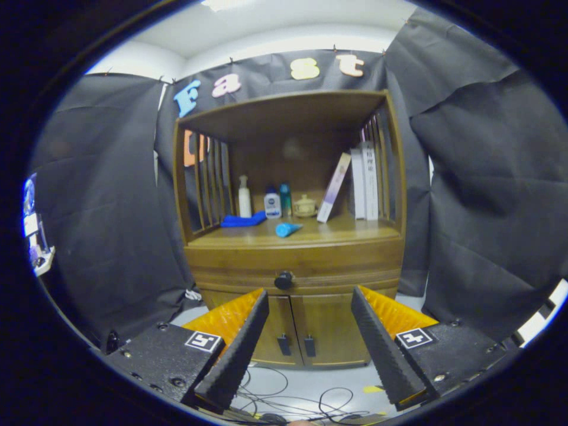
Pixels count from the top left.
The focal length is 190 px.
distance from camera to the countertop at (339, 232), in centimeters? Somewhere near 50.5 cm.
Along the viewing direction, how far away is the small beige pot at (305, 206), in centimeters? 75.8 cm, roughly.
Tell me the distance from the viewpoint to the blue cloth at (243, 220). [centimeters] Its depth is about 73.8 cm.
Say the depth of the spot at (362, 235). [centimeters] Roughly 44.5 cm.
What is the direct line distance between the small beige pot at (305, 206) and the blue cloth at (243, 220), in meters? Around 0.253 m.
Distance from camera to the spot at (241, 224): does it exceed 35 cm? yes
